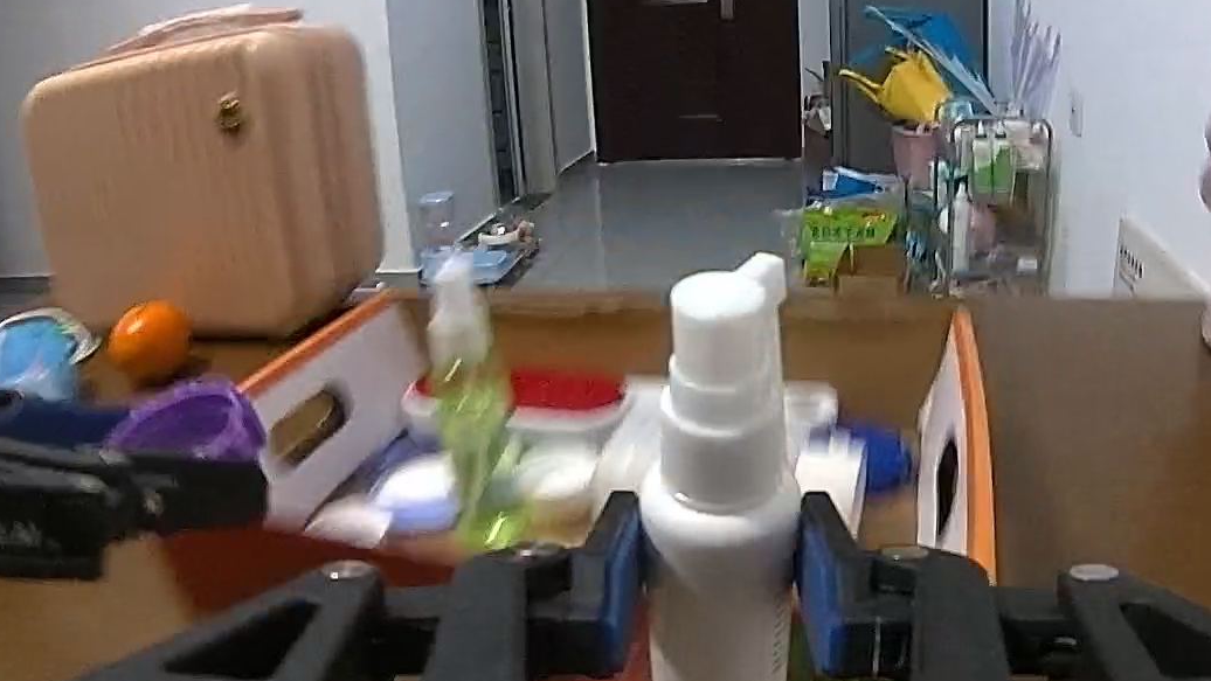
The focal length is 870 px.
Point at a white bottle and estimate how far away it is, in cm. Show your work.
Pixel: (719, 506)
Opposite edges: (641, 507), (797, 496)
Size in pixels = sqrt((797 - 641)^2 + (507 - 496)^2) = 156 px
True size: about 2.2 cm
Distance from the camera = focal length * true size / size in pixels = 870 * 2.2 / 156 = 12.3 cm
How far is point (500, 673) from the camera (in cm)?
7.0
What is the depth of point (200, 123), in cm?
53.1
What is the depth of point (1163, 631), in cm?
7.6
